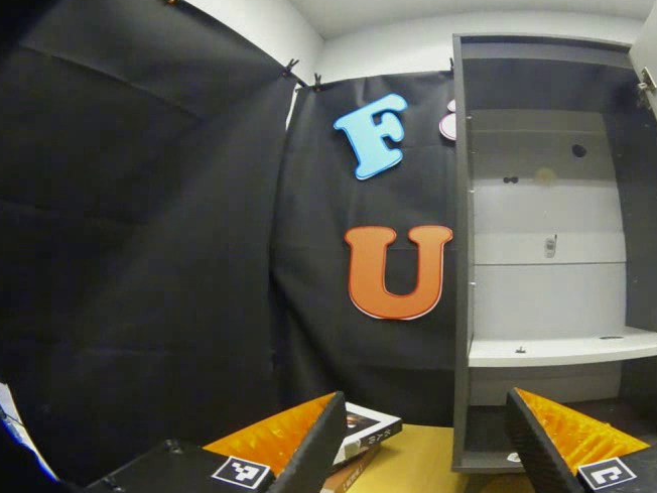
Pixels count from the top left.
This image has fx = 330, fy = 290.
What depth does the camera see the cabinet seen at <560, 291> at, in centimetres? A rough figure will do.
It's roughly 52 centimetres from the lens.
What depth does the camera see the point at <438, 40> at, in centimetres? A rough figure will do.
It's roughly 117 centimetres from the lens.
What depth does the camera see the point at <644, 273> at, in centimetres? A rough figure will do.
It's roughly 37 centimetres from the lens.
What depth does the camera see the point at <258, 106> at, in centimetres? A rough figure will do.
It's roughly 97 centimetres from the lens.
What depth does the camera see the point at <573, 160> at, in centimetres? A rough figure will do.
It's roughly 54 centimetres from the lens.
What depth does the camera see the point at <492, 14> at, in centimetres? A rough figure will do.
It's roughly 104 centimetres from the lens.
